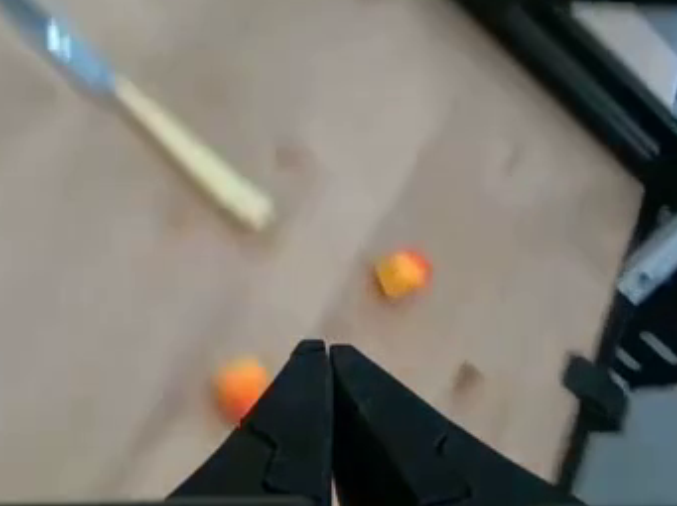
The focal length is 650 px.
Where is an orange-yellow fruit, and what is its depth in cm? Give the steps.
Position in the image: (243, 379)
Edge pixels: (220, 405), (261, 364)
Size in pixels = √((261 - 220)² + (405 - 364)²) = 58 px
True size ≈ 2.8 cm
Depth = focal length × true size / size in pixels = 650 × 2.8 / 58 = 31.4 cm
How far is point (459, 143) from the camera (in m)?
0.46
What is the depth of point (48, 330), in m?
0.30
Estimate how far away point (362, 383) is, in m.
0.09
